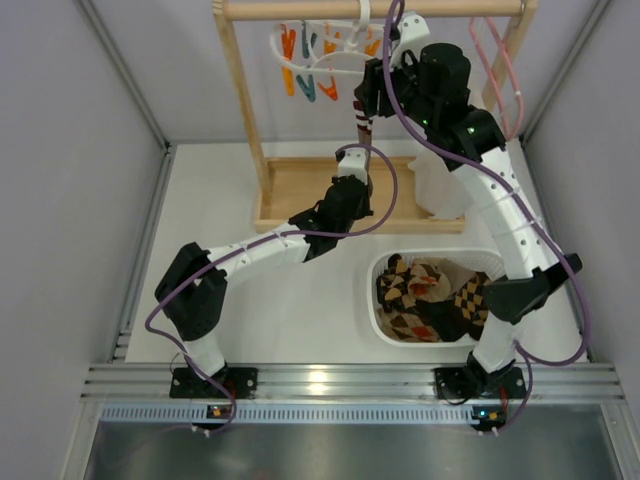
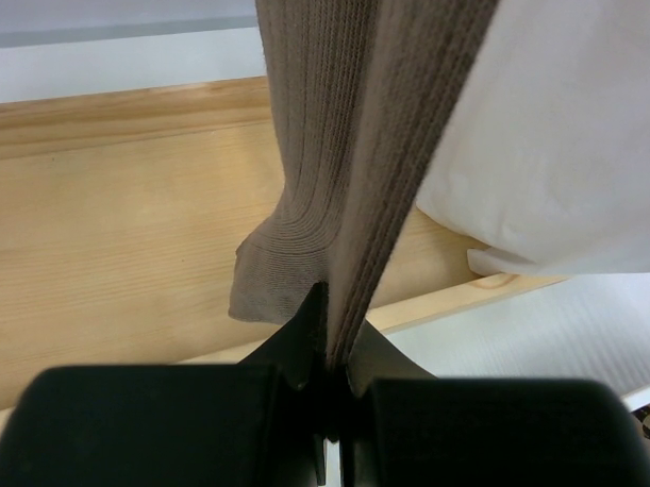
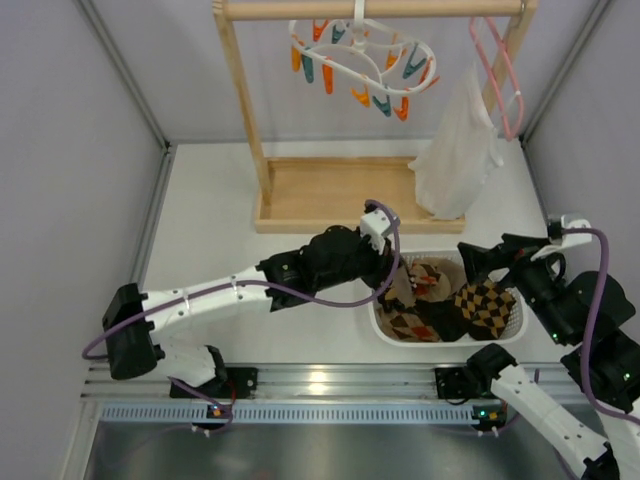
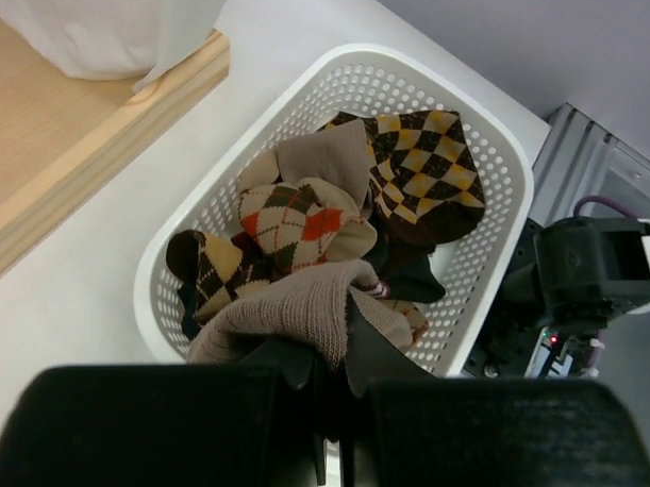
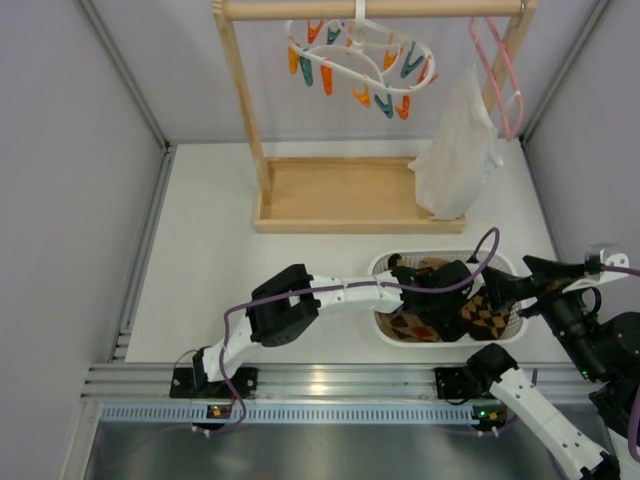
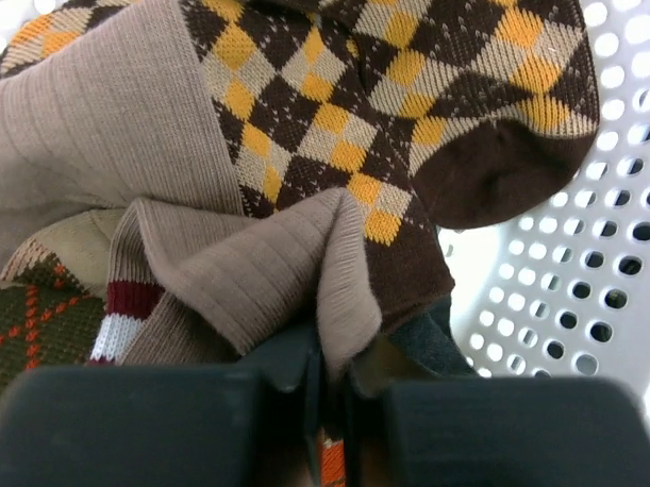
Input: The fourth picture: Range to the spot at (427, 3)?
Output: 56.5 cm.
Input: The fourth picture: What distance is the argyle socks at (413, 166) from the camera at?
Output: 44.3 cm.
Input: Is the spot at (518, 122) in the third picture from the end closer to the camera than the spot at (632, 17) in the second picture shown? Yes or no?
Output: No.
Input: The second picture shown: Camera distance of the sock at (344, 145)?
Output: 10.1 cm.
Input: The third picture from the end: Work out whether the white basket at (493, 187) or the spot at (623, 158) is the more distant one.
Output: The spot at (623, 158).
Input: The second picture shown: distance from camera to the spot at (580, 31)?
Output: 25.7 cm.
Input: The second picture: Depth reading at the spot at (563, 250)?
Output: 28.5 cm.
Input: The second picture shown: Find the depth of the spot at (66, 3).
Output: 39.9 cm.
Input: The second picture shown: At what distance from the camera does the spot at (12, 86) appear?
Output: 37.4 cm.
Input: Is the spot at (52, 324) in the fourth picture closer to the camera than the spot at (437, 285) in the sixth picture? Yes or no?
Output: No.
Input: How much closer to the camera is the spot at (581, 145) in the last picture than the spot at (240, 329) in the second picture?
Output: 17.1 cm.
